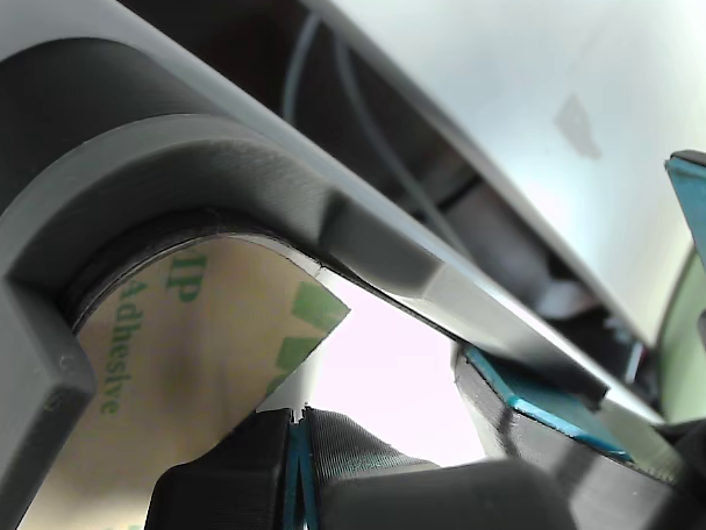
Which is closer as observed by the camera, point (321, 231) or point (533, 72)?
point (321, 231)

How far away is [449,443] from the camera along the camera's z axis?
0.173 m

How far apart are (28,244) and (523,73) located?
23.1 centimetres

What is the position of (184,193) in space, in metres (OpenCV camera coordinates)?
(-0.022, -0.009, 0.103)

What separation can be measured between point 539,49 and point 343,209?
191 millimetres

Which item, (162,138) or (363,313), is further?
(363,313)

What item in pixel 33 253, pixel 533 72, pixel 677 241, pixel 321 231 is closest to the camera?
pixel 33 253

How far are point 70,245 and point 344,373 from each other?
5.6 cm

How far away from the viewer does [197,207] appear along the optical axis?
10.6cm

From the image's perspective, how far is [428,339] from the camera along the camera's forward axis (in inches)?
5.79

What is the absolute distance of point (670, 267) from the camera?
1.538ft

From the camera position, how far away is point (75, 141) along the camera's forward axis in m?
0.103

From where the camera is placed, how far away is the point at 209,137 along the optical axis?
0.103 metres

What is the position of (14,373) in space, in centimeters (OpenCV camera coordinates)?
(-3.9, 1.2, 8.2)

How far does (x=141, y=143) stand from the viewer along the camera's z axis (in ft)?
0.325

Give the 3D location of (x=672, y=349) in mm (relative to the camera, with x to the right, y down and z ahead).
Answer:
(222, 58, 516)

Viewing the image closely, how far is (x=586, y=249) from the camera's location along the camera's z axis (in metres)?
0.388

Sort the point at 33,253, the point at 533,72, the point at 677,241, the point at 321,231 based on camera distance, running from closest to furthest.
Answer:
the point at 33,253, the point at 321,231, the point at 533,72, the point at 677,241

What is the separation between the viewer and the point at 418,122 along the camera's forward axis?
0.886 feet

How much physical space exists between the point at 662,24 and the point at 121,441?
31.2 centimetres

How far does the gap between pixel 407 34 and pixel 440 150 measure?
2.12 inches

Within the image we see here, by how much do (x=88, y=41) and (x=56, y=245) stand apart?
5.8cm

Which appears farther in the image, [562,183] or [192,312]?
[562,183]
